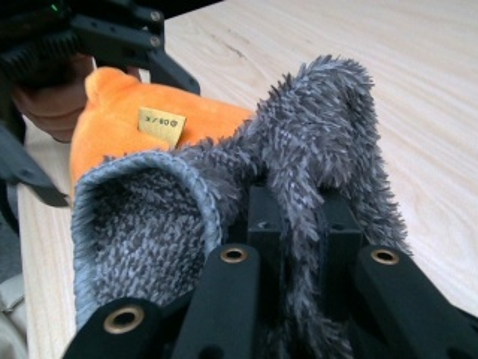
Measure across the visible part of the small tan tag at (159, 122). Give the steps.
Actual span: about 1.1 cm
Edges: (156, 138), (163, 111)
Span in pixels = sqrt((163 - 156)^2 + (138 - 111)^2) = 28 px
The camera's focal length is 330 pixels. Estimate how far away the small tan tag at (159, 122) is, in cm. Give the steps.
Distance = focal length * actual span / span in pixels = 330 * 1.1 / 28 = 13.0 cm
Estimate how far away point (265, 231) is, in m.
0.073
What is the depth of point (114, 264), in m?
0.093
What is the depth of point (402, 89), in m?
0.307
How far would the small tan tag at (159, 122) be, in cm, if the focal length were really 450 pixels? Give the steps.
Distance = focal length * actual span / span in pixels = 450 * 1.1 / 28 = 17.7 cm
